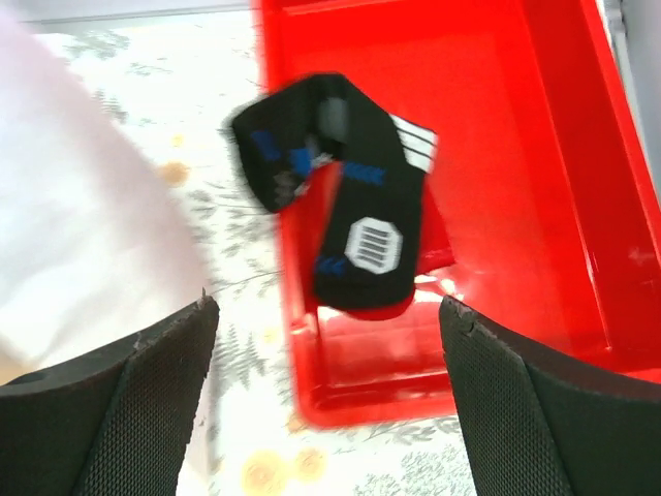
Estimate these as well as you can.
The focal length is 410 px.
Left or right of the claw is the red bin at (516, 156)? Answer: right
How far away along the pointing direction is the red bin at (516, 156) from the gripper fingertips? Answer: 0.251 meters
